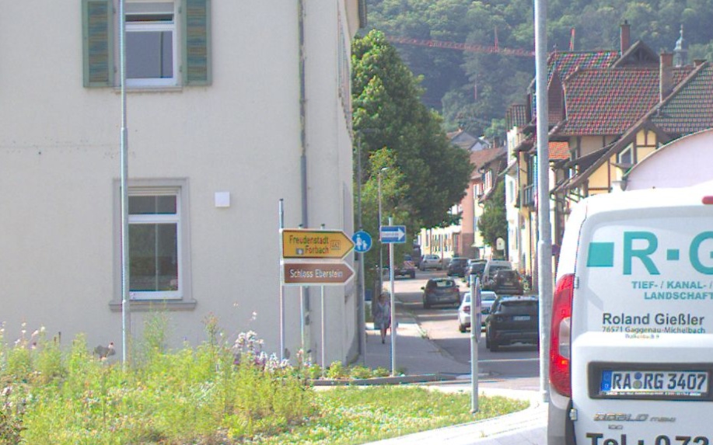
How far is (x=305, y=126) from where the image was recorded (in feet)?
165

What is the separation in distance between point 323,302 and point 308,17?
5.36 metres

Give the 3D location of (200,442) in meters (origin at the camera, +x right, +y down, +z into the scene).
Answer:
(-1.24, 1.74, 21.19)

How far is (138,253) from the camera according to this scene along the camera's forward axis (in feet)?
165

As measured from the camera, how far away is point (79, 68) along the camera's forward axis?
50.4m

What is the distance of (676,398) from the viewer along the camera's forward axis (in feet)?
40.6

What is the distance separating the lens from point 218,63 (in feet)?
165

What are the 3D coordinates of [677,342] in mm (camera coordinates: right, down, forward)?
(1485, 554, 12280)

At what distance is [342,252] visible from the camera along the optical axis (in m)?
44.1

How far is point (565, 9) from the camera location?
25.4 meters

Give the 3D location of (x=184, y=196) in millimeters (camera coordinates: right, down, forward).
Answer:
(-3254, -483, 50639)

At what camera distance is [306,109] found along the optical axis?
165 feet

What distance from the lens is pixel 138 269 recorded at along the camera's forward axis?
50401 mm

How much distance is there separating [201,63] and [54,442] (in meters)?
31.6
